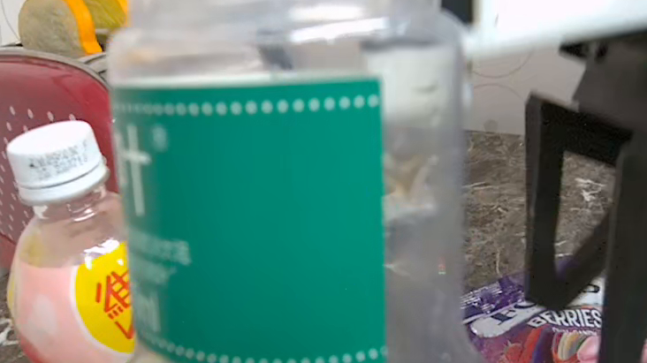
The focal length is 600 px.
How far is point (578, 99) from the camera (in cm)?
19.5
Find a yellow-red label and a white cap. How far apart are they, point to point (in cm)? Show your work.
Yellow-red label: at (102, 274), depth ~ 21.2 cm
White cap: at (55, 156), depth ~ 20.4 cm
Difference in the image plane ~ 4.0 cm
Depth difference = 21.2 - 20.4 = 0.8 cm
Straight-line distance = sqrt(difference in the image plane**2 + depth difference**2) = sqrt(4.0**2 + 0.8**2) = 4.1 cm
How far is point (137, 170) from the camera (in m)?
0.064
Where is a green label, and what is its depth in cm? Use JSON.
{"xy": [249, 168], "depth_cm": 5.6}
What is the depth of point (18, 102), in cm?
42.1
